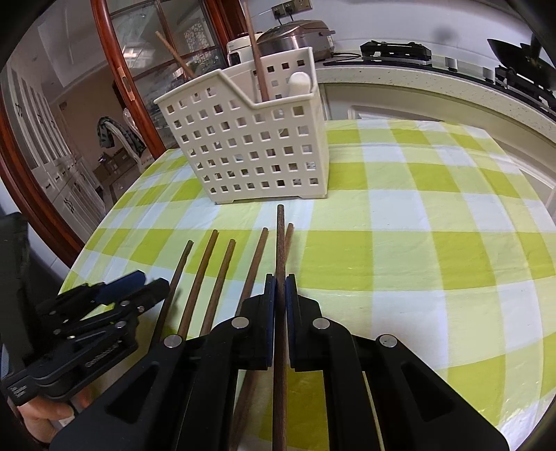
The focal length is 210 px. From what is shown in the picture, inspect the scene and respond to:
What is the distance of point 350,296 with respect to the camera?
140mm

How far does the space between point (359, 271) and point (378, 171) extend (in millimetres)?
138

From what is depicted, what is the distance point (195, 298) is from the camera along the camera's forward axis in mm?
169

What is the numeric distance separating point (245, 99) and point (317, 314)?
159 millimetres

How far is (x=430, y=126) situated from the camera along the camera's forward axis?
28.4 cm

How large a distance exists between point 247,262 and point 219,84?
15.5cm

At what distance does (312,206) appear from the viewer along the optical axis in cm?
21.2

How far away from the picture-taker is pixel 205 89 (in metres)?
0.145

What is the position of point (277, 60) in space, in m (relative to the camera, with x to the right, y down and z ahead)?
(-0.002, -0.178, 0.174)

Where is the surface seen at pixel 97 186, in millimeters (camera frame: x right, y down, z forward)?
(-3948, -934, 3320)

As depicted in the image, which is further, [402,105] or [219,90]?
[402,105]

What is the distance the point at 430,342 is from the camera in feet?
0.323

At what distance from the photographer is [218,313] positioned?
15.5 centimetres

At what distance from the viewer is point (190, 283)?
18.3 cm

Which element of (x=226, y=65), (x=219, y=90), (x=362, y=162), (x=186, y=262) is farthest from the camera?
(x=226, y=65)

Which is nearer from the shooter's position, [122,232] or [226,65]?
[122,232]

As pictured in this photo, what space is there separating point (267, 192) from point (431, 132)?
0.299 m

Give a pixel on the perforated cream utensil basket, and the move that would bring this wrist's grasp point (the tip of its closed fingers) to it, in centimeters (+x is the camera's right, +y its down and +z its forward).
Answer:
(257, 149), offset (-2.1, -10.9, 5.6)
